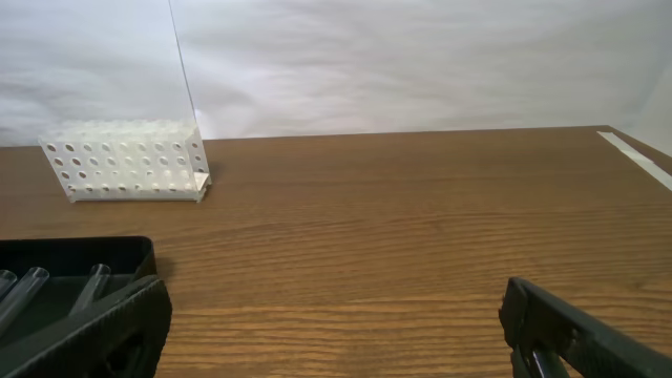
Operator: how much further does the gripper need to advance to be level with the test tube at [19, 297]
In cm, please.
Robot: approximately 11.4 cm
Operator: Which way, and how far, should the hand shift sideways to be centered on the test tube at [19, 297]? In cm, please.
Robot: 28.9 cm left
